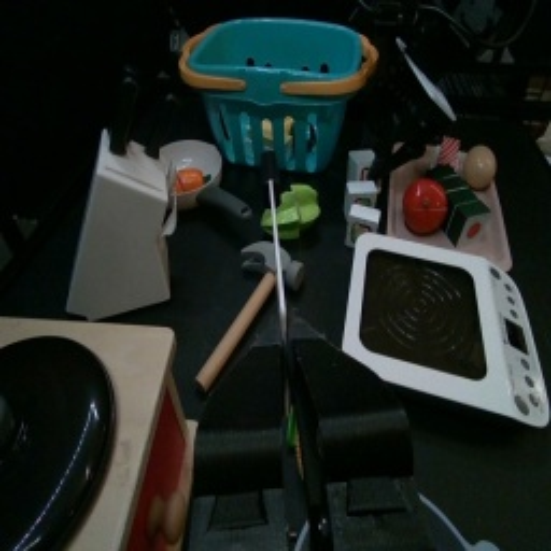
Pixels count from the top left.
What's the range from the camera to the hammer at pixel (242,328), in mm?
The hammer at pixel (242,328) sits about 383mm away.
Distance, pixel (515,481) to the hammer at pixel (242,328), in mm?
Roughly 287mm in a straight line.
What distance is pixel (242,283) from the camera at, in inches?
Roughly 17.7in from the viewpoint.
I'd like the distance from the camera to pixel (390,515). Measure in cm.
Roughly 6.0cm from the viewpoint.
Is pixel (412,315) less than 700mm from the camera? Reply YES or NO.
YES
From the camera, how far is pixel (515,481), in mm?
The camera is 307mm from pixel (515,481).
